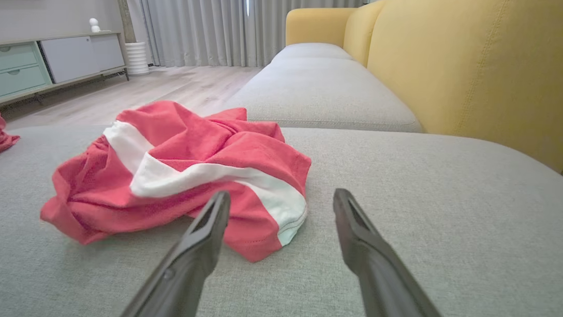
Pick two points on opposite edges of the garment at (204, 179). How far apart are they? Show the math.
Actual span ≈ 21.5 cm
Edges: (61, 165), (304, 190)
Span in pixels = √((304 − 61)² + (190 − 165)²) = 244 px
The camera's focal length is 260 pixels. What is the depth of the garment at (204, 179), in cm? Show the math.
Depth = focal length × actual span ÷ span in pixels = 260 × 21.5 ÷ 244 = 22.9 cm
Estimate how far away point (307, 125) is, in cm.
64.4
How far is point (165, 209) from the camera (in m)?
0.213
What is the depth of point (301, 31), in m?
2.575
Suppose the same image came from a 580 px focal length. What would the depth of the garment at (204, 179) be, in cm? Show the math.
Depth = focal length × actual span ÷ span in pixels = 580 × 21.5 ÷ 244 = 51.1 cm
